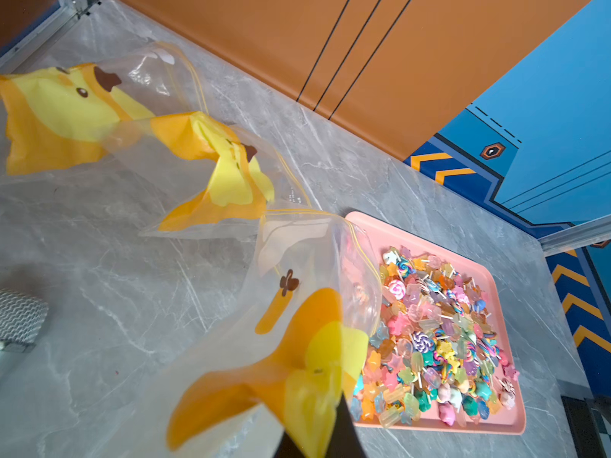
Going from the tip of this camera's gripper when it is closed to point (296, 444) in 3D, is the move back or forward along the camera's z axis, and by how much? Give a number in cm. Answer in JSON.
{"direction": "back", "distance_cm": 3.6}

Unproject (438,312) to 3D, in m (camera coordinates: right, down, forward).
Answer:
(0.199, 0.116, 0.374)

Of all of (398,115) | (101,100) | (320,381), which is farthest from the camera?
(398,115)

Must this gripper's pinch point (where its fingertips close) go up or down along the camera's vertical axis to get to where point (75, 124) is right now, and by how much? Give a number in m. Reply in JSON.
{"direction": "up", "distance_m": 0.125}

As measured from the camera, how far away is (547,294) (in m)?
0.627

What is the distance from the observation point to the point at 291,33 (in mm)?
402

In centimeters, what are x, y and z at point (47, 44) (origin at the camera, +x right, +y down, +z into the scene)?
(-29.4, -19.8, 30.9)

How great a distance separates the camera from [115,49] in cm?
34.6

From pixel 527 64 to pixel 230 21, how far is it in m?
0.473

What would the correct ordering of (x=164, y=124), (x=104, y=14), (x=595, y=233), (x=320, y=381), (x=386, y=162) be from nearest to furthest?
(x=320, y=381) → (x=164, y=124) → (x=104, y=14) → (x=386, y=162) → (x=595, y=233)

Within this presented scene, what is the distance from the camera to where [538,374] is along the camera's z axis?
19.24 inches

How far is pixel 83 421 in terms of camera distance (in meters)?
0.212

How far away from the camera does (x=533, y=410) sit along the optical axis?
442 mm

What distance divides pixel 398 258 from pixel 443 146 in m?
0.289

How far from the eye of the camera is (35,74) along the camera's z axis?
0.191m

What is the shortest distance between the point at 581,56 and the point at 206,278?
61.1cm

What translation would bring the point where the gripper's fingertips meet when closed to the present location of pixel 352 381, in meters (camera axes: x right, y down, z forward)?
(0.016, 0.017, 0.023)

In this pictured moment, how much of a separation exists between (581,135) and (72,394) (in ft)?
2.680

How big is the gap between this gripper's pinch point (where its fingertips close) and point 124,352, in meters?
0.223

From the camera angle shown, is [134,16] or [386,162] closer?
[134,16]

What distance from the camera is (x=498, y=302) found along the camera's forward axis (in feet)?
1.614

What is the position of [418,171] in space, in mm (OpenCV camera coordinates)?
(269, -128, 591)

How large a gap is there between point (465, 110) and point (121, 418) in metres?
0.621

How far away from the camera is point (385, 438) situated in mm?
309

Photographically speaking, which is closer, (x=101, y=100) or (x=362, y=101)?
(x=101, y=100)

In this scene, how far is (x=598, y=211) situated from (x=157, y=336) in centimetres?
99.9

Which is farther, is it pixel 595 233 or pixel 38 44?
pixel 595 233
